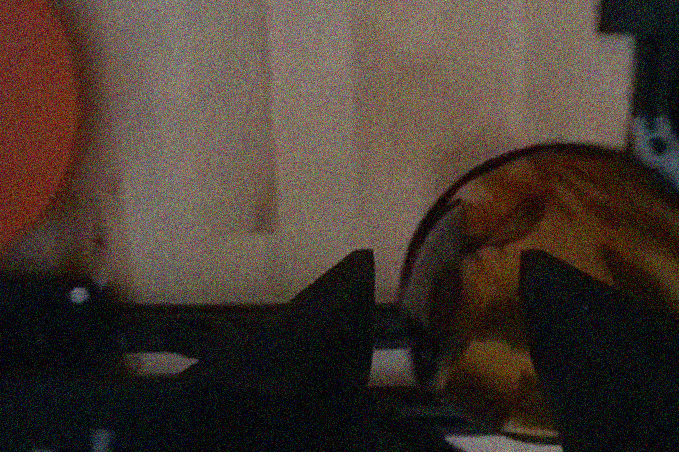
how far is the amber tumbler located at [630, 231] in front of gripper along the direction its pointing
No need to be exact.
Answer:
15 cm
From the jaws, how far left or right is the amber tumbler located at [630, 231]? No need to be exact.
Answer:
10 cm to the right
